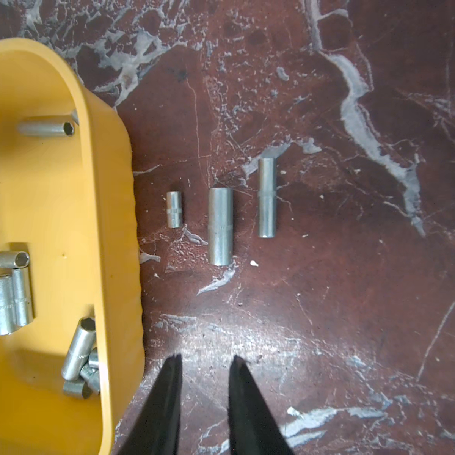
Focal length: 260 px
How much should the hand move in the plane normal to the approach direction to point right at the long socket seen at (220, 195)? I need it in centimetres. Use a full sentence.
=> The alignment correction needed for the long socket seen at (220, 195) in the tool frame is 1.0 centimetres to the right and 3.0 centimetres up.
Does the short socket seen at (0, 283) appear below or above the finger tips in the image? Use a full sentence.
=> The short socket seen at (0, 283) appears above the finger tips in the image.
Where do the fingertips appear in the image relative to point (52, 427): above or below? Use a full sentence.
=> The fingertips appear above point (52, 427) in the image.
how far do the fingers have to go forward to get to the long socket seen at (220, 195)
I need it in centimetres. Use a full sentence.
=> The forward offset of the long socket seen at (220, 195) from the gripper's fingertips along the approach axis is 9.4 centimetres.
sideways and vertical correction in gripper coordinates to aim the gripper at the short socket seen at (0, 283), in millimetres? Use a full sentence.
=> In the gripper's frame, pointing the fingers straight at the short socket seen at (0, 283) calls for a shift of 175 millimetres to the left and 53 millimetres down.
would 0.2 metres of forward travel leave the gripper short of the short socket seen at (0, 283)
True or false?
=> false
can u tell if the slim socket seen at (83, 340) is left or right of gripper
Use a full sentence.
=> Measured against the claw, the slim socket seen at (83, 340) lies left.
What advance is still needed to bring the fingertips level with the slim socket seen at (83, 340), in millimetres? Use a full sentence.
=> Counting only the direction the gripper points, the slim socket seen at (83, 340) is ahead of the jaw tips by 78 millimetres.
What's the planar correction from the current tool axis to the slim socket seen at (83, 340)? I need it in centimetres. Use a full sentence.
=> To center the slim socket seen at (83, 340) on the tool axis, the gripper moves 9.5 centimetres to the left and 7.7 centimetres down.
